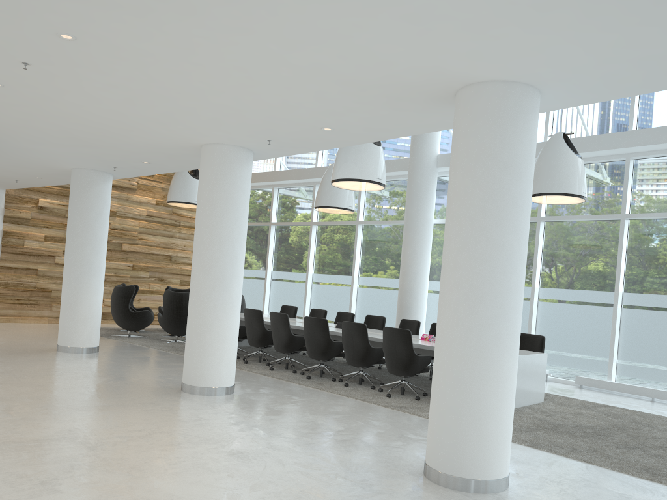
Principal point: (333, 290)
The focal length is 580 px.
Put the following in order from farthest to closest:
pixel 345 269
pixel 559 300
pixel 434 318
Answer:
pixel 345 269 > pixel 434 318 > pixel 559 300

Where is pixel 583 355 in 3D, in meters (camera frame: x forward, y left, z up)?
(10.87, -4.71, -1.23)

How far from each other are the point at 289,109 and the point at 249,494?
3464 mm

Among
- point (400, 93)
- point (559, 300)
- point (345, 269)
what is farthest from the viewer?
point (345, 269)

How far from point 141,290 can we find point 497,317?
43.6 ft

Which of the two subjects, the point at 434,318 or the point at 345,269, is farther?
the point at 345,269

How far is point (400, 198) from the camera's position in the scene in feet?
46.2

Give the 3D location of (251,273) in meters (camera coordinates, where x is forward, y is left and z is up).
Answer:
(17.32, 2.45, 0.51)

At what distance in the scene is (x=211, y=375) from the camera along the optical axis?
23.3 ft

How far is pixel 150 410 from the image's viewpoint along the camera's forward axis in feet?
20.0

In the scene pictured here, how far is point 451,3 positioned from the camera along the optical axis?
326 centimetres

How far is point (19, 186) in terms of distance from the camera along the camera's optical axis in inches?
498

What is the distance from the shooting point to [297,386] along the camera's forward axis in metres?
8.28

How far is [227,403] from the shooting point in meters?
6.76

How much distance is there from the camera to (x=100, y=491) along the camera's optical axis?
376 cm

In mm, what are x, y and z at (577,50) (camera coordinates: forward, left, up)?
(3717, -1570, 1542)

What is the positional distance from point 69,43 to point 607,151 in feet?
30.0

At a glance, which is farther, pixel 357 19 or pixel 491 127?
pixel 491 127

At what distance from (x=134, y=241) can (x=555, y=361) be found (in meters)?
11.0

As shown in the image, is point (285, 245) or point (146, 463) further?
point (285, 245)

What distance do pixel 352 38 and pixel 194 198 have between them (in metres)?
9.97

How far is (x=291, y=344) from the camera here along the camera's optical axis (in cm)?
942

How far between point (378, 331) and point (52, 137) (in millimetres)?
5926
